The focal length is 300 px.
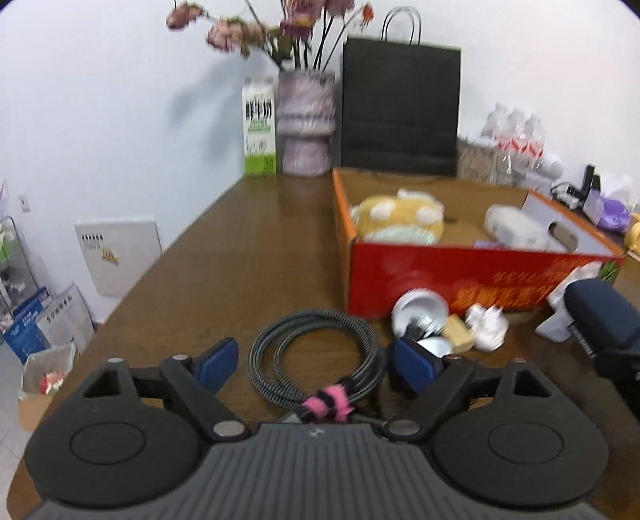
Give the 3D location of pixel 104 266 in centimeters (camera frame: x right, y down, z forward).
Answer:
(-83.3, -0.6, 95.1)

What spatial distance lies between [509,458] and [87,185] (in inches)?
46.56

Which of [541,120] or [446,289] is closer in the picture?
[446,289]

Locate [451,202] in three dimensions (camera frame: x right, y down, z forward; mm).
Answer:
(198, -98, 408)

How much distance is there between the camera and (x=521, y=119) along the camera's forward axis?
59.6cm

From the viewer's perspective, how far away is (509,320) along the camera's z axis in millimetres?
232

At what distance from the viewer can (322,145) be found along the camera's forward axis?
24.54 inches

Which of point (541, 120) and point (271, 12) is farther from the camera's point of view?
point (541, 120)

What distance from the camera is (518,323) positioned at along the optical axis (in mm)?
227

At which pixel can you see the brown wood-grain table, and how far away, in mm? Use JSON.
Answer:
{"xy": [240, 256], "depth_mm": 331}

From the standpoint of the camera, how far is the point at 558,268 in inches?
7.98

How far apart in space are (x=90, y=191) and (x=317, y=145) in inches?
32.45

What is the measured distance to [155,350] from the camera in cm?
20.5

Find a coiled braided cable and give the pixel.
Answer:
(316,352)

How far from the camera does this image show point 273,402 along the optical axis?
16.4 cm

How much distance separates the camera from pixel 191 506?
0.034 meters

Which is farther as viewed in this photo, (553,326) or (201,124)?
(201,124)

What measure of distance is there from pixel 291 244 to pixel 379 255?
0.578 feet

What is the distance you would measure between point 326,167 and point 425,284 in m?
0.509
